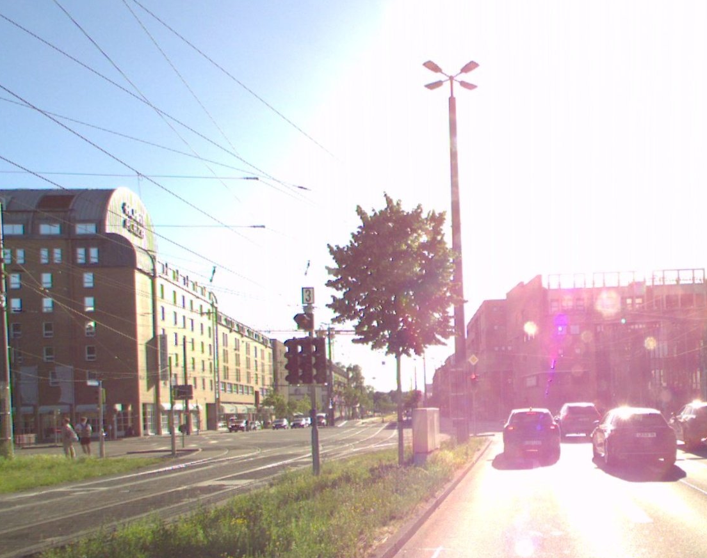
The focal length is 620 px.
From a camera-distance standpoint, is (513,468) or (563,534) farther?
(513,468)

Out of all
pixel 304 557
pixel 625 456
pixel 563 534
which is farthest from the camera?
pixel 625 456

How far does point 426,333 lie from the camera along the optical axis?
45.0ft

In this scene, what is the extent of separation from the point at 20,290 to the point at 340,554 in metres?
86.4

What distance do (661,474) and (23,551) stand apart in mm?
10697

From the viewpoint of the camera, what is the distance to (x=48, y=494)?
17.0 metres

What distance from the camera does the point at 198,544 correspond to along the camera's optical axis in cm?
711

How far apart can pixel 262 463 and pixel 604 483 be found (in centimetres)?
1496

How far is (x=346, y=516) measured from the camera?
7519 mm

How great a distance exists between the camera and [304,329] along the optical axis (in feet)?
51.2

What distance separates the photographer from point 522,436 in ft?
55.4

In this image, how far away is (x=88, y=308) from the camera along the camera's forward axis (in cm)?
8304

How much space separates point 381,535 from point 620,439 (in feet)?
29.4

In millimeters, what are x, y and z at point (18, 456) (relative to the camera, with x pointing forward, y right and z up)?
(27038, -11939, -6788)

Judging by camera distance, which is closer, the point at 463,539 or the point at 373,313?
the point at 463,539

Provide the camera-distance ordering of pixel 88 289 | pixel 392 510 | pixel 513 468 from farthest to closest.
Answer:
pixel 88 289 > pixel 513 468 > pixel 392 510

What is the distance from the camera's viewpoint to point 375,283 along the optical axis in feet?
43.5

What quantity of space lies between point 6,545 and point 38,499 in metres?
6.57

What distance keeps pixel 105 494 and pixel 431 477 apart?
316 inches

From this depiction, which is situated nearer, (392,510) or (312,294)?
(392,510)

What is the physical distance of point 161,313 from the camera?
89951 millimetres

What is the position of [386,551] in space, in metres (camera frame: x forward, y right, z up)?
(5.97, 0.29, -2.63)

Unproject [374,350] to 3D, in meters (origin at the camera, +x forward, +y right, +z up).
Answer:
(14.02, 0.50, -1.52)
